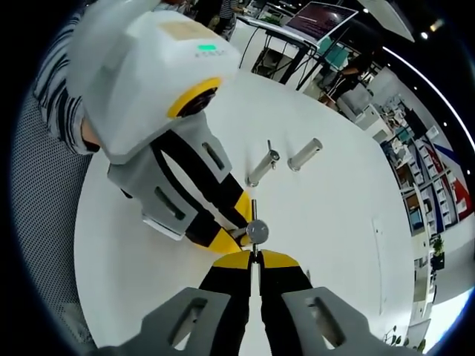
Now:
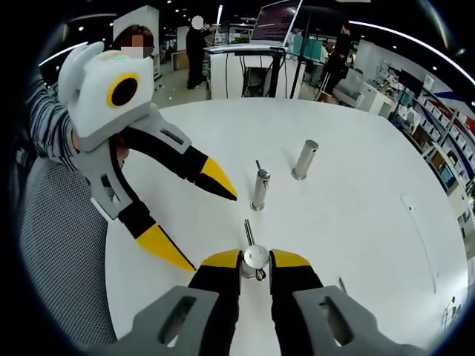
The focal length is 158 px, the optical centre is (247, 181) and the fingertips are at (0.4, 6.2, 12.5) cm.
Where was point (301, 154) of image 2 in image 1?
[303, 149]
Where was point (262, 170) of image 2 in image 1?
[273, 151]
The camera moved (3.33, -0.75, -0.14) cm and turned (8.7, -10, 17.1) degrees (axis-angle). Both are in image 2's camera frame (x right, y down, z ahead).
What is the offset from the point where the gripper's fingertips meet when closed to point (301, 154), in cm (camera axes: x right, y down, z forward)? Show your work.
Match in image 1: (303, 149)
Lens distortion: small
With the camera's turn undone = (303, 149) rotated by (-8.7, 10, -17.1) degrees = (325, 152)
Disparity in x = 325 - 301 = 24 px
Pixels from centre = 325 - 247 = 78 px
Depth = (focal length · move right - pixels from centre · move ahead) / disparity = (158 · 3.33 - 78 · (-0.14)) / 24 = (526.14 - (-10.92)) / 24 = 537.06 / 24 = 22.4 cm
Right of the camera ≈ 8.1 cm
Down from the camera ≈ -4.0 cm
From the fingertips = (right, down, depth) - fingertips = (8.1, -4.0, 22.4) - (0.4, 6.2, 12.5) = (7.7, -10.2, 9.9) cm
Would the fingertips close on that exact spot? no
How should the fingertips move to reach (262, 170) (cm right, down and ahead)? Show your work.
Match in image 1: (273, 151)
Lens distortion: small
With the camera's turn undone = (273, 151) rotated by (-8.7, 10, -17.1) degrees = (294, 164)
Disparity in x = 294 - 262 = 32 px
Pixels from centre = 294 - 247 = 47 px
Depth = (focal length · move right - pixels from centre · move ahead) / disparity = (158 · 3.33 - 47 · (-0.14)) / 32 = (526.14 - (-6.58)) / 32 = 532.72 / 32 = 16.6 cm
Right of the camera = (x - centre x) · depth / focal length = (262 - 247) · 16.6 / 158 = 1.6 cm
Down from the camera = (y - centre y) · depth / focal length = (170 - 181) · 16.6 / 158 = -1.2 cm
From the fingertips = (right, down, depth) - fingertips = (1.6, -1.2, 16.6) - (0.4, 6.2, 12.5) = (1.2, -7.4, 4.1) cm
Would the fingertips close on that exact spot? no
